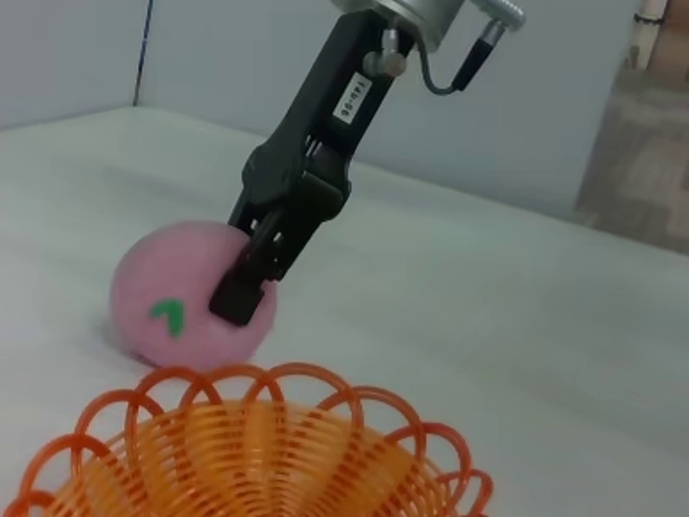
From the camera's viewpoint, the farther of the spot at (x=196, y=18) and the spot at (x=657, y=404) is the spot at (x=196, y=18).
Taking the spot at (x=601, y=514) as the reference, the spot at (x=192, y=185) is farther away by 288mm.
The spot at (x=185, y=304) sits 429mm from the camera.
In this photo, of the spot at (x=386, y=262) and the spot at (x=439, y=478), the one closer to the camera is the spot at (x=439, y=478).
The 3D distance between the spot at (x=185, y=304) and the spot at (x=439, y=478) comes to 142mm.
